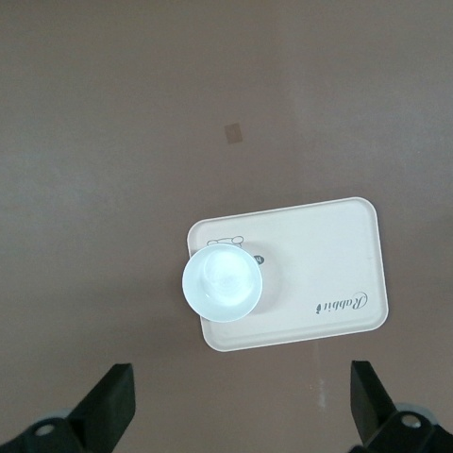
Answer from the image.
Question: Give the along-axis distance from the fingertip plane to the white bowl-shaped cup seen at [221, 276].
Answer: Roughly 416 mm.

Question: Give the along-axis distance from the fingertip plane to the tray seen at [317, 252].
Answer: Roughly 431 mm.

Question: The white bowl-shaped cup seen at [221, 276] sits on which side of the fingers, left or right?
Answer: I'm going with left.

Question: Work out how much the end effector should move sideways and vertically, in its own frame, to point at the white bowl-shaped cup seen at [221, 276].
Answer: It's 63 mm left and 47 mm down in the gripper's frame.

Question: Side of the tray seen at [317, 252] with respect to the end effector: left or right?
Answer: From what I can see, right.

